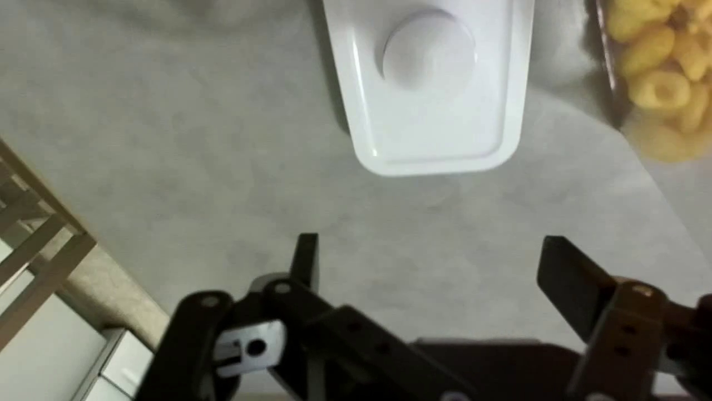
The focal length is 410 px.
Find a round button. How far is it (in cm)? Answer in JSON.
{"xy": [429, 52], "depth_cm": 26.9}
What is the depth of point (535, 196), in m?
0.333
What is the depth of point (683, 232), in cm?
33.7
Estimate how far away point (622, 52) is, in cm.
23.3
